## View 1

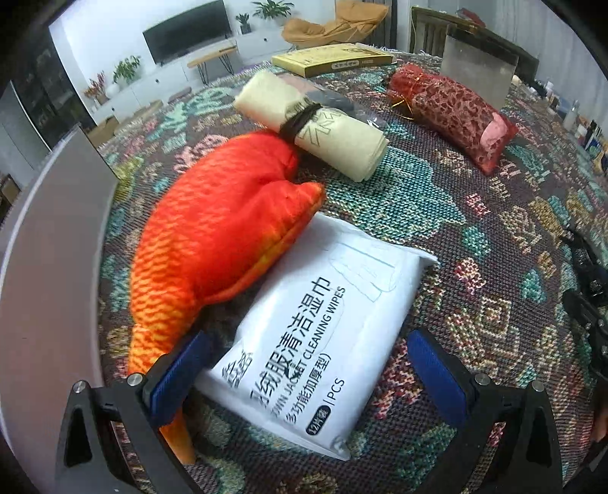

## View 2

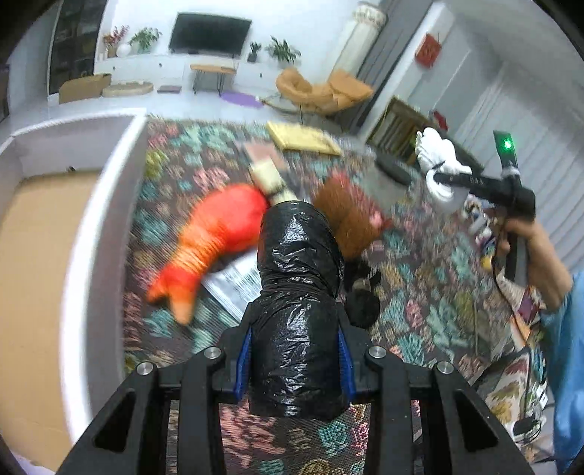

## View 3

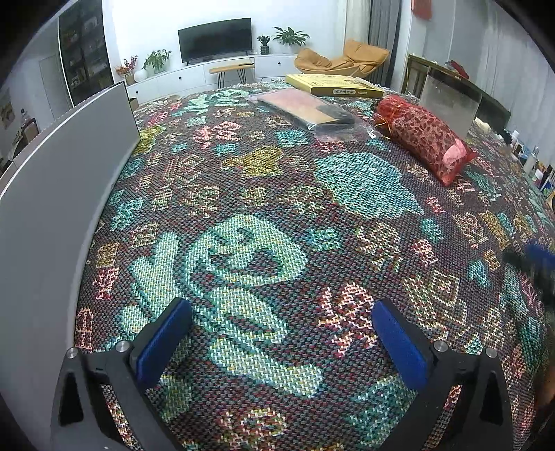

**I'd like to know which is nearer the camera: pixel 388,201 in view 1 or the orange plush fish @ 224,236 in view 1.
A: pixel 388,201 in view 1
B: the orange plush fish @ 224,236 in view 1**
B

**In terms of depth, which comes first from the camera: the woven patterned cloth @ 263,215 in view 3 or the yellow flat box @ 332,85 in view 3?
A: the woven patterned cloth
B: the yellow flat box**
A

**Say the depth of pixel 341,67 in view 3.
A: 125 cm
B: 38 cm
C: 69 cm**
A

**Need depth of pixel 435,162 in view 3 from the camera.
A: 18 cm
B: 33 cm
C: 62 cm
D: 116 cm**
A

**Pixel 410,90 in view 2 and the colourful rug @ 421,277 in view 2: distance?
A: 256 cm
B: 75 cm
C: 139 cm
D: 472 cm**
A

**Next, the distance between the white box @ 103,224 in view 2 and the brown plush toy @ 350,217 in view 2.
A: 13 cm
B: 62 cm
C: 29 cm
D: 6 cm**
C

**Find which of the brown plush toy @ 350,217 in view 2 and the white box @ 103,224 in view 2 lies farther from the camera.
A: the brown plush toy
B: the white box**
A

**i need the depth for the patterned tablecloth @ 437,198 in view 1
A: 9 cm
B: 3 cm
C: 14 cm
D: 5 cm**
C

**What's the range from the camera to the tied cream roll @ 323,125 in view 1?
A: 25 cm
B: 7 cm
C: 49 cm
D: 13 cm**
D

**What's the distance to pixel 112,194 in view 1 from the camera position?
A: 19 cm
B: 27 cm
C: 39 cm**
A

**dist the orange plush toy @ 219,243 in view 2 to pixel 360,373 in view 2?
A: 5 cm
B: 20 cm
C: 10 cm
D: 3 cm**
B

